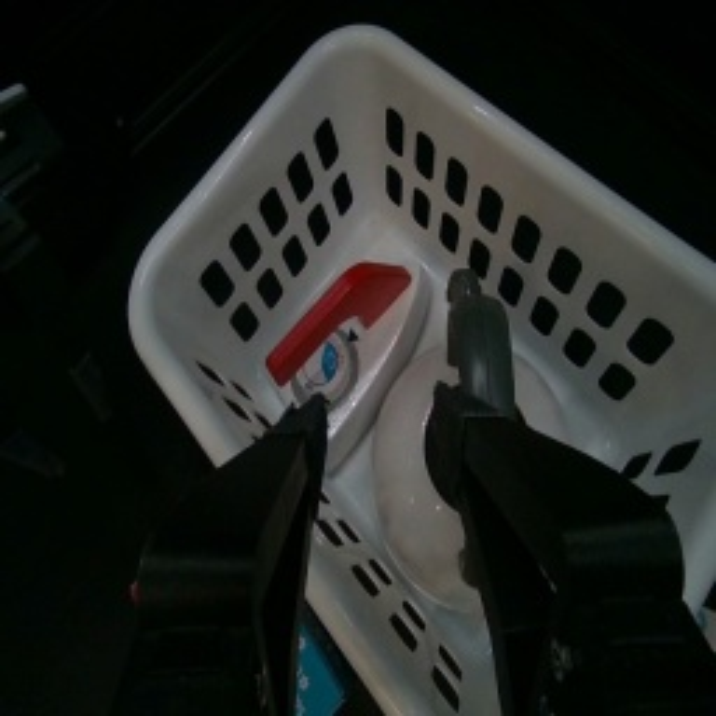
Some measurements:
[request] what is distance of the surface at (12,482) to the camera
Measure in cm.
[reply] 33.0
[request] what is distance of the spray bottle at (342,328) to the camera
Measure in cm.
[reply] 28.2
[request] How far back from the lens is the surface at (507,132) in cm?
[reply] 21.9
